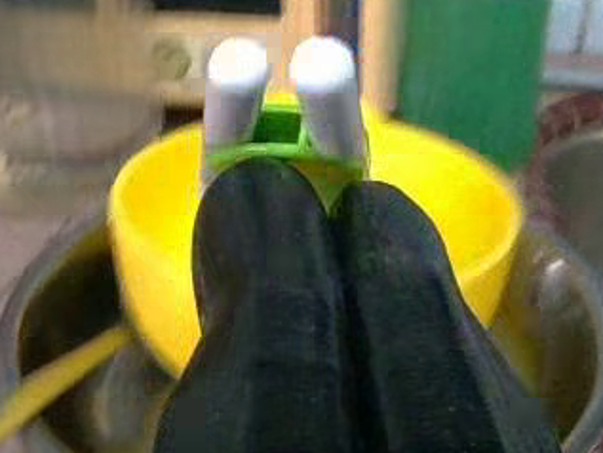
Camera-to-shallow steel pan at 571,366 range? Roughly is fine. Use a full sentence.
From the lens, the shallow steel pan at 571,366 is about 21 centimeters away.
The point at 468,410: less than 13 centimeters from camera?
Yes
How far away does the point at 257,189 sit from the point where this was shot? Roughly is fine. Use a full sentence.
In camera coordinates, the point at 257,189 has a depth of 9 centimeters.
